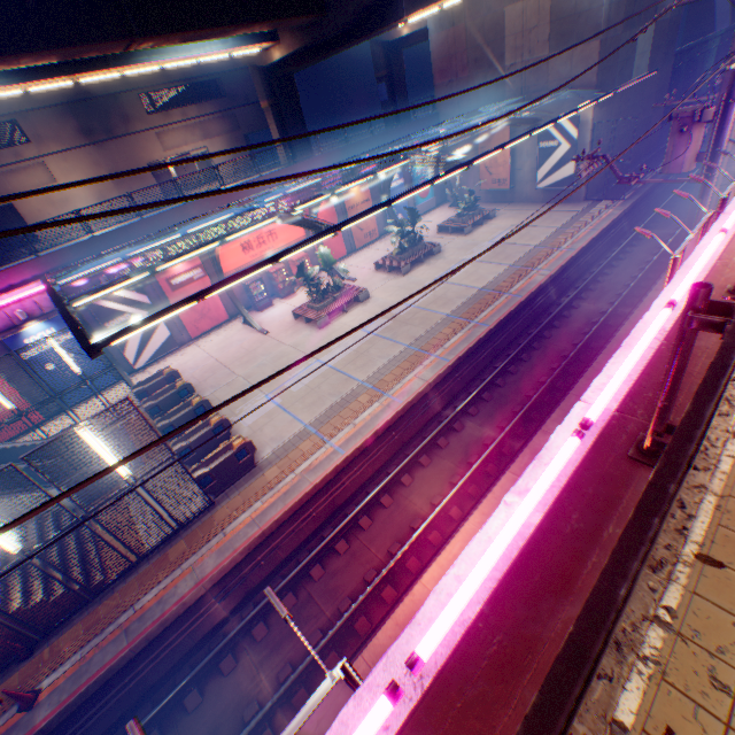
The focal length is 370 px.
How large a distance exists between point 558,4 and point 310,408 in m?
27.8

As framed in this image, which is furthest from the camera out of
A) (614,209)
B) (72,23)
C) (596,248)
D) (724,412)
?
(614,209)

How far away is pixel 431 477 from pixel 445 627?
35.3ft

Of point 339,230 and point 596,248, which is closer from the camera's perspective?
point 339,230

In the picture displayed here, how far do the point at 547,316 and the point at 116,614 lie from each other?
20.4 metres

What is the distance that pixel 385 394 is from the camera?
48.4ft

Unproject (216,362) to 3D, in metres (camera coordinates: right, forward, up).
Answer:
(-8.28, 20.14, 0.28)

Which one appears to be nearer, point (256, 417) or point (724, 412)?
point (724, 412)

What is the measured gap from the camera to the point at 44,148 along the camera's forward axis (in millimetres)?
30359

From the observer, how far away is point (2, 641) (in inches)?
373

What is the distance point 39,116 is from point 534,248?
3953 cm

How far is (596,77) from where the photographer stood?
22578 mm

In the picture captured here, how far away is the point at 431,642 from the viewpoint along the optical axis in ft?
7.29

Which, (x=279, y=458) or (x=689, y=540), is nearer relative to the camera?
(x=689, y=540)

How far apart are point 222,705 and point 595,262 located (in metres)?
26.2

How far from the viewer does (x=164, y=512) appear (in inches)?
491

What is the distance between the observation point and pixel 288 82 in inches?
1204

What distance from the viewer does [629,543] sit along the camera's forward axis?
107 centimetres

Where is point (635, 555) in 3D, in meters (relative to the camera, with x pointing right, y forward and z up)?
(0.76, 1.04, -0.53)

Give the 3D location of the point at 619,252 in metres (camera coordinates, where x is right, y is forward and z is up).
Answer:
(14.98, 21.84, 6.86)

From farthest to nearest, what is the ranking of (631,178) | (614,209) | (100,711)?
(614,209) → (631,178) → (100,711)

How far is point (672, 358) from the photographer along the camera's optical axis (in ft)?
7.02

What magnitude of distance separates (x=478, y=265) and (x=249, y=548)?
62.6 ft
